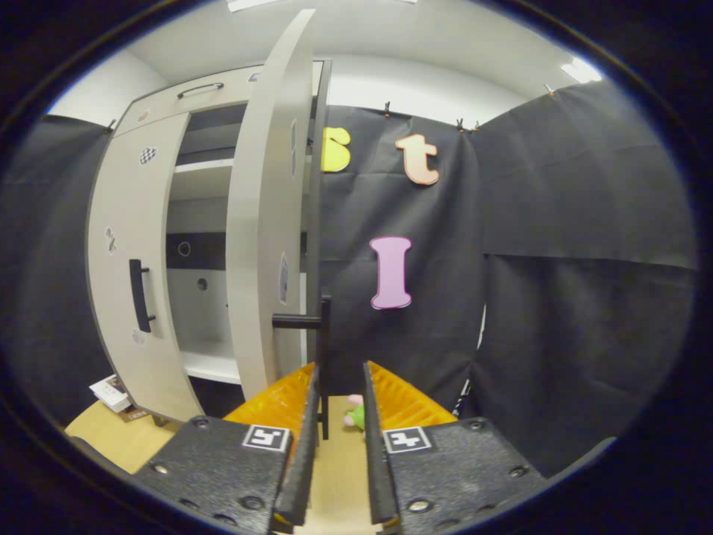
Input: Is the camera closer to the spot at (512, 239) than to the spot at (207, 316)?
Output: Nope.
Input: What's the depth of the spot at (385, 296) in this frame in cm? Round it. Use a full sentence.
Output: The camera sees the spot at (385, 296) at a depth of 82 cm.
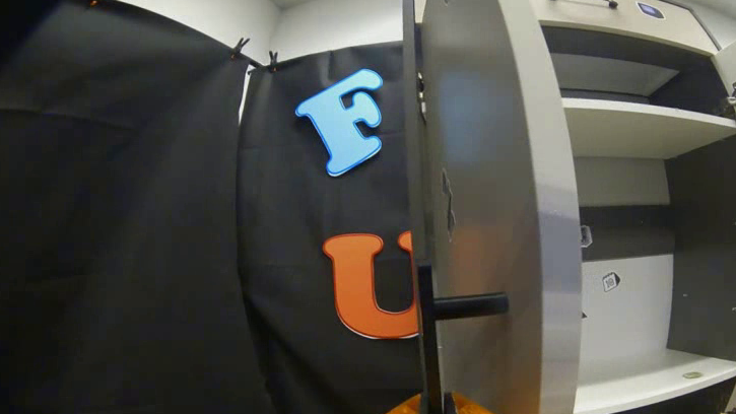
Input: Is the camera closer to the spot at (224, 227) than to the spot at (660, 244)?
Output: Nope.
Input: What's the depth of the spot at (608, 240) in this frame in cm? Round it. Use a full sentence.
Output: The camera sees the spot at (608, 240) at a depth of 47 cm.
